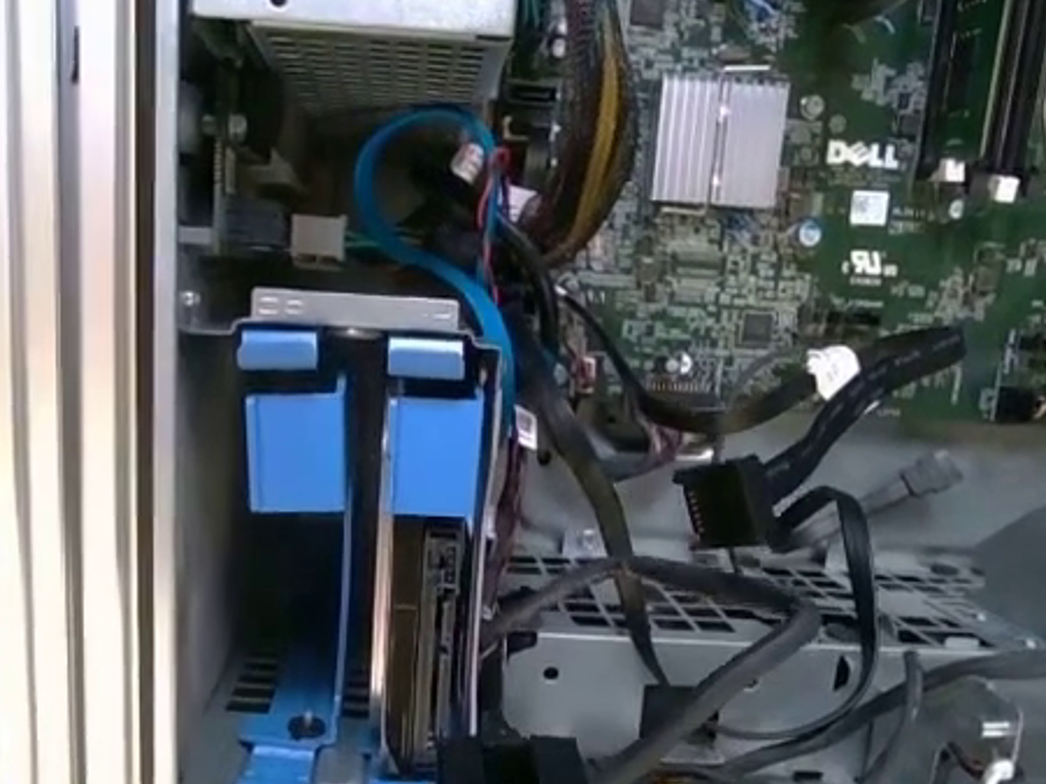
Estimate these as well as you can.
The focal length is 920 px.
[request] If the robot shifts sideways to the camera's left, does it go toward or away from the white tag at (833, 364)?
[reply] away from
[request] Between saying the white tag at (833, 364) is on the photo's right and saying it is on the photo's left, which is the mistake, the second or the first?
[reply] the second
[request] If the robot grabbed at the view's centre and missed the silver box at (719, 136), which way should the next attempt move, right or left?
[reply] right
